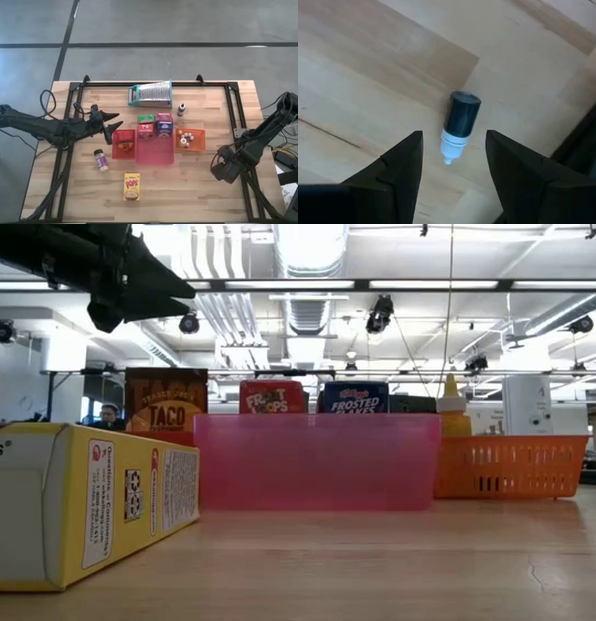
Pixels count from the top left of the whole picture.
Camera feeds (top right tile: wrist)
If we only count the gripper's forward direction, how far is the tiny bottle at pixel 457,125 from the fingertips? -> Approximately 0.7 in.
